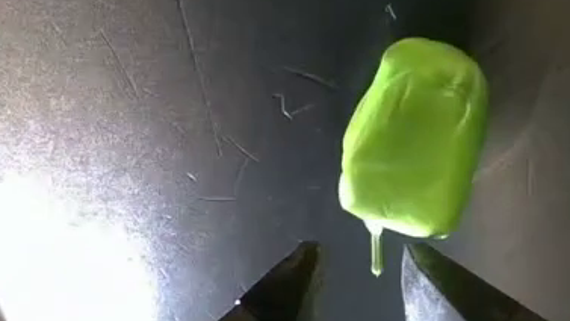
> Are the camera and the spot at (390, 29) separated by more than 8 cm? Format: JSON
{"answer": true}
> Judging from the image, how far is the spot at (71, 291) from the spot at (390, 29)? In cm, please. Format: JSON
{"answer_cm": 14.6}
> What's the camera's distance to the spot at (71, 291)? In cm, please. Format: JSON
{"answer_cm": 18.1}
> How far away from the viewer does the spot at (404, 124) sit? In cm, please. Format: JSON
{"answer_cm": 9.2}
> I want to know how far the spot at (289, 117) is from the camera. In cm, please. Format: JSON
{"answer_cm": 12.3}
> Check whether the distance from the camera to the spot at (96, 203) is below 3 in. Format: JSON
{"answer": false}
